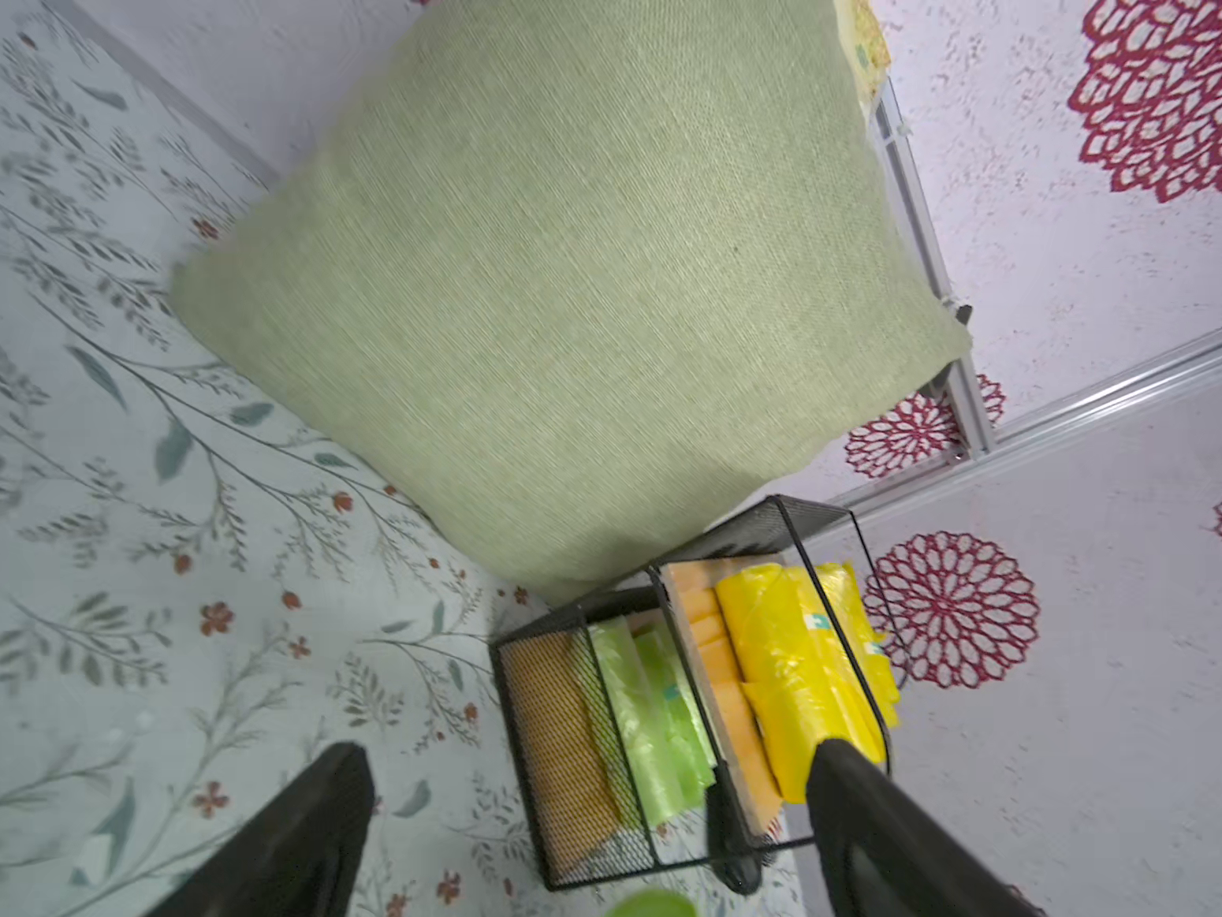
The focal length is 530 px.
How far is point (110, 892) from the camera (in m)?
0.20
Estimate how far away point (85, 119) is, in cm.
32.2
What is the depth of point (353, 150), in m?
0.26
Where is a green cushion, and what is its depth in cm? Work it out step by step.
Position in the image: (574, 284)
Opposite edges: (330, 434), (850, 76)
Apparent size = sqrt((850 - 330)^2 + (434 - 76)^2) = 631 px
True size: about 34.3 cm
Distance from the camera = focal length * true size / apparent size = 530 * 34.3 / 631 = 28.8 cm
